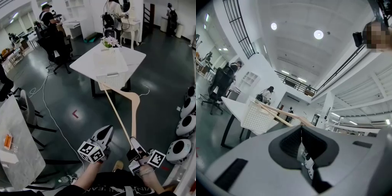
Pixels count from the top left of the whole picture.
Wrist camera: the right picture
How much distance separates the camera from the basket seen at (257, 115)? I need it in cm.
38.4cm
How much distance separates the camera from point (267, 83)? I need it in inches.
115.0in
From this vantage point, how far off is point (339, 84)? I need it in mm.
1491mm
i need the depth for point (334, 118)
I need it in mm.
4107mm
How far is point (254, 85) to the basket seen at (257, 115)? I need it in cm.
309.3cm
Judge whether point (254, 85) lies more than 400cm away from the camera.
no
